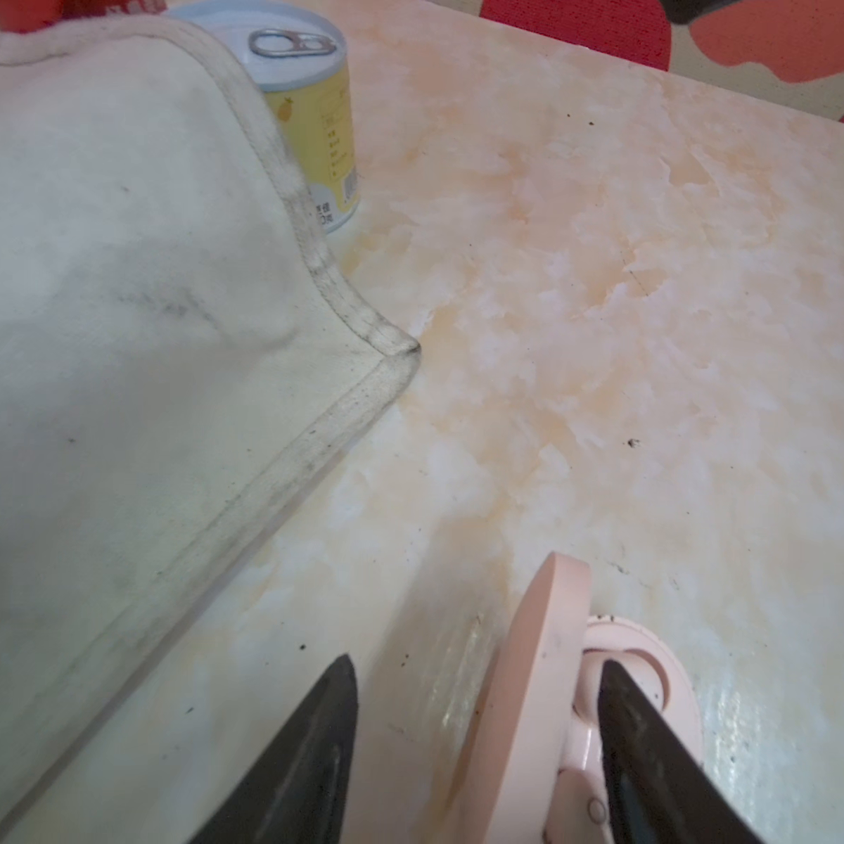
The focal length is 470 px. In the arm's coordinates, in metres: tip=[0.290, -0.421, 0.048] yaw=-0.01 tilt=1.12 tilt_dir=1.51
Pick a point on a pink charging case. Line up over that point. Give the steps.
Pink charging case: at (539, 701)
Going straight down, the gripper lands at: (464, 705)
Offset right in the image ≈ 0.010 m
Offset up in the image ≈ -0.006 m
Image right, in the arm's axes = (cos(yaw), sin(yaw)) = (cos(-0.01), sin(-0.01)) = (1.000, -0.010)
Image up, in the arm's axes = (-sin(yaw), cos(yaw)) = (0.010, 1.000)
Move = offset right * image right + offset up * image up = 0.010 * (1.000, -0.010) + (-0.006) * (0.010, 1.000) = (0.010, -0.006) m
Target = tip + move = (0.290, -0.421) + (0.010, -0.006) = (0.300, -0.427) m
Distance to move = sqrt(0.010^2 + (-0.006)^2) = 0.012 m
Lined up already (within 0.02 m)? 0.012 < 0.02, so yes
